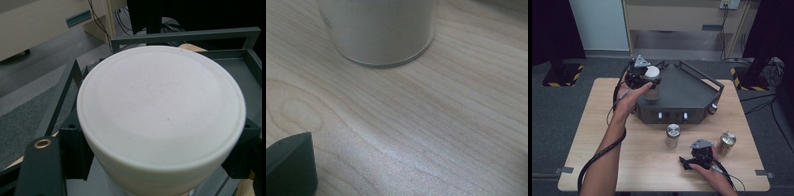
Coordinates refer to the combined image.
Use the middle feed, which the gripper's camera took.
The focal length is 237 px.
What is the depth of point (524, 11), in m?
0.124
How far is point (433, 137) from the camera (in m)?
0.089
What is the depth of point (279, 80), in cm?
10.3
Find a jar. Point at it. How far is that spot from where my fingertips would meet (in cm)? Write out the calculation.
Where the fingertips would meet: at (426, 138), depth ≈ 11.2 cm
Jar: at (379, 27), depth ≈ 8.8 cm
Forward = object depth - fingertip depth = 8.8 - 11.2 = -2.4 cm
Right of the fingertips ≈ -1.9 cm
Down from the fingertips ≈ -4.3 cm
Distance = √(forward² + right² + down²) = √((-2.4)² + (-1.9)² + (-4.3)²) = 5.3 cm
